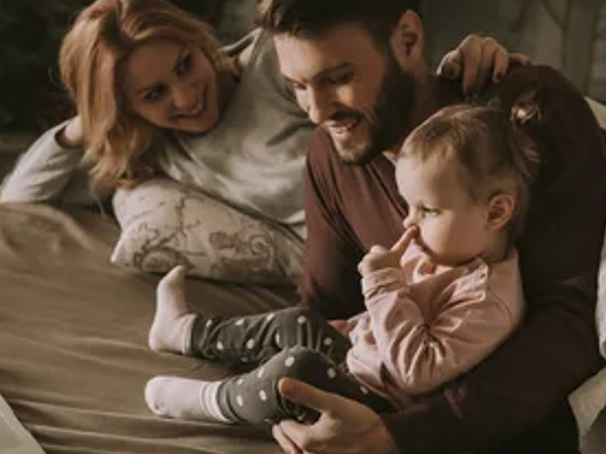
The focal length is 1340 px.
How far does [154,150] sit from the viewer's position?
7.39ft

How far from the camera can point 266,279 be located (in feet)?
6.96

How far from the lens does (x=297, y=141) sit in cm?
215

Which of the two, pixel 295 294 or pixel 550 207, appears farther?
pixel 295 294

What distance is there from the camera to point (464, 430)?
154 cm

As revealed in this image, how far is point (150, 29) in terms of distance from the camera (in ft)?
6.92

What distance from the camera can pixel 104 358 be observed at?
1.88 meters

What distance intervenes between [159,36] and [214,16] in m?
1.76

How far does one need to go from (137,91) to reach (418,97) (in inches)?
22.5

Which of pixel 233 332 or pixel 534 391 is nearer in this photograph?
pixel 534 391

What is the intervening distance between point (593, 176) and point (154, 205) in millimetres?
789

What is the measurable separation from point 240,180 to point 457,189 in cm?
68

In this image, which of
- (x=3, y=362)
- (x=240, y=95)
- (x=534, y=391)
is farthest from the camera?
(x=240, y=95)

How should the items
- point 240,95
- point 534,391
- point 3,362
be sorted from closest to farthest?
1. point 534,391
2. point 3,362
3. point 240,95

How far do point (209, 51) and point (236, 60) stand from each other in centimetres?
10

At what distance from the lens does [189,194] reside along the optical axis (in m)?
2.18

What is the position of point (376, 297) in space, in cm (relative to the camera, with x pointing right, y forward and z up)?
(9, 162, -8)

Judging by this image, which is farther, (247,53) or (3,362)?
(247,53)

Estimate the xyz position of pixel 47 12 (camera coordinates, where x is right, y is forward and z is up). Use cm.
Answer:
(-74, 387, 62)

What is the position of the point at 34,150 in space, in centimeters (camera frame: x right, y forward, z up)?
(-48, 238, 14)

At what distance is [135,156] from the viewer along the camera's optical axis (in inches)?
87.7

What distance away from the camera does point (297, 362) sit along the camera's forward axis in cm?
158

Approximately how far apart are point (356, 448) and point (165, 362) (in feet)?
1.40
